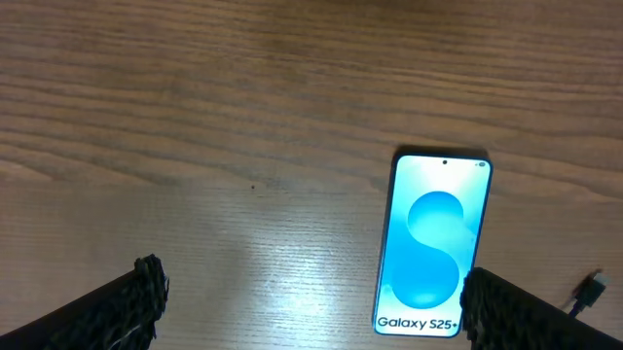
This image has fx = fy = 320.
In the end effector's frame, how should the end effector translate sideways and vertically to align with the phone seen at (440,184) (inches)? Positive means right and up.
[3.8, -1.5]

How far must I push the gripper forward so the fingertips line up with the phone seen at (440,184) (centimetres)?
14.2

